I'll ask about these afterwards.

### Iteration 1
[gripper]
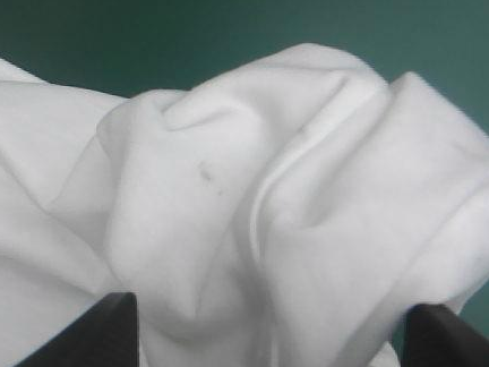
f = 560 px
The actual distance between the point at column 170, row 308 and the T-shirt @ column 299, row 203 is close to 4.1 cm.
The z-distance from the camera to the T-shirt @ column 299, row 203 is 12.1 cm.

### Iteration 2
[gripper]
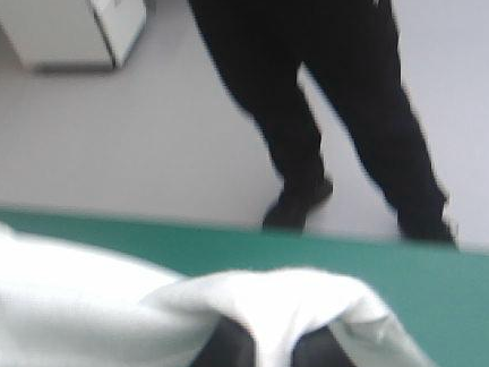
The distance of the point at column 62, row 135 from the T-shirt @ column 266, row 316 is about 185.7 cm.
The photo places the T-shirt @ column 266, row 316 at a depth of 10.3 cm.
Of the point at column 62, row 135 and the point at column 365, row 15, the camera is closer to the point at column 365, row 15.

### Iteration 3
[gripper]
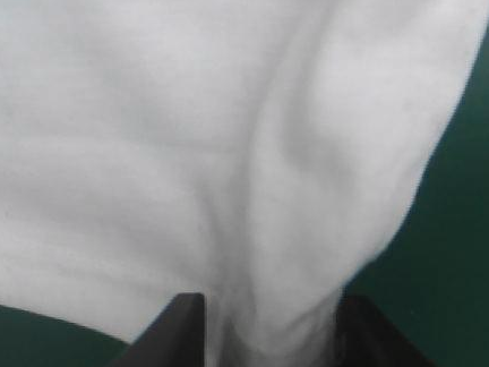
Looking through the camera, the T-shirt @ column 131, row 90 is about 12.2 cm away.

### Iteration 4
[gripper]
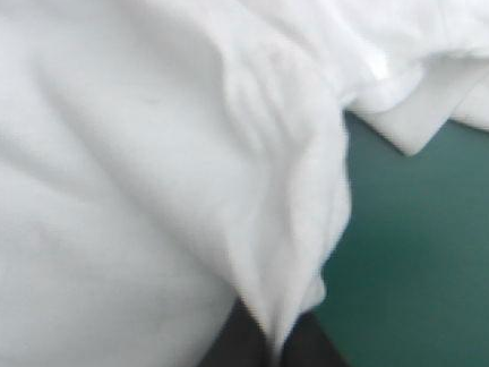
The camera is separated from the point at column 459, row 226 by 17.0 cm.
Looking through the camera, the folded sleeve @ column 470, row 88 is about 16.1 cm away.
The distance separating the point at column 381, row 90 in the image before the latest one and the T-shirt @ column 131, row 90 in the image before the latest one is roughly 5.4 cm.
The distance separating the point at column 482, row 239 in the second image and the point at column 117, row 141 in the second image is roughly 110.7 cm.
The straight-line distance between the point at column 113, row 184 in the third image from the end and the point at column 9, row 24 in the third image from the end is 80.2 cm.
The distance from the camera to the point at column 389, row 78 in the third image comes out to 10.2 cm.
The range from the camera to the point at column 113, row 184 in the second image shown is 164.7 cm.
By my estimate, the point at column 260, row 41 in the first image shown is 25.1 cm from the camera.
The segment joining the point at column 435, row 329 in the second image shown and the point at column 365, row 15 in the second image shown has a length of 44.0 cm.
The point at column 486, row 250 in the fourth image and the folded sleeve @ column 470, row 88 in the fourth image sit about 5.0 cm from each other.
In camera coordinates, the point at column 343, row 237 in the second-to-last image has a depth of 10.7 cm.
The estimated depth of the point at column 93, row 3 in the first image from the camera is 26.5 cm.
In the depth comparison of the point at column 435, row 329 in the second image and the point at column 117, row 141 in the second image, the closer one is the point at column 435, row 329 in the second image.
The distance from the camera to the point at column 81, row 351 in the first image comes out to 9.3 cm.
